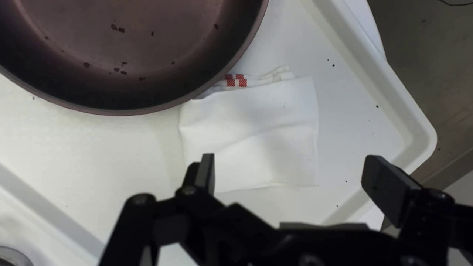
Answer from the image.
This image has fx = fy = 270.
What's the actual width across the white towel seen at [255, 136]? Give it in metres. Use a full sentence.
In reality, the white towel seen at [255, 136] is 0.179 m wide.
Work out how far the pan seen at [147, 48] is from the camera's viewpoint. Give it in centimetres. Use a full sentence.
From the lens, the pan seen at [147, 48] is about 32.4 cm away.
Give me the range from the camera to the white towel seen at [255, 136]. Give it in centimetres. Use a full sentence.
Measured from the camera, the white towel seen at [255, 136] is 35.4 cm away.
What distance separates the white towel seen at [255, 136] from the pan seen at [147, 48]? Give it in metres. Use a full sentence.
Measured in 3D, the distance from the white towel seen at [255, 136] to the pan seen at [147, 48] is 0.171 m.
